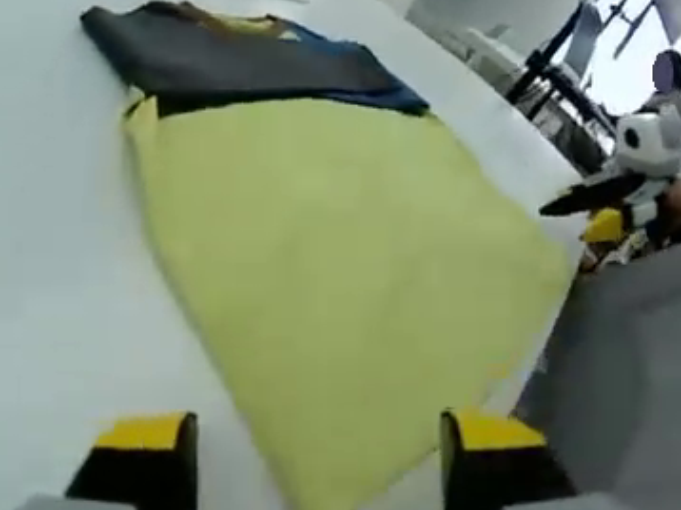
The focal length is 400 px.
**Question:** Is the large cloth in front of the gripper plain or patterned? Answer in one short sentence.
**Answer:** The large cloth is plain, with no clear pattern.

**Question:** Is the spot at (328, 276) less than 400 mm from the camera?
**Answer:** yes

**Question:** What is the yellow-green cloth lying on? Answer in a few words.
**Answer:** on a white table

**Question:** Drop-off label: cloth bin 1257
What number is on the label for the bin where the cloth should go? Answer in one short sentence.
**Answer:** The cloth should go in bin 1257.

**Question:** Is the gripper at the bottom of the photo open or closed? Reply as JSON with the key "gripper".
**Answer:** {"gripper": "open"}

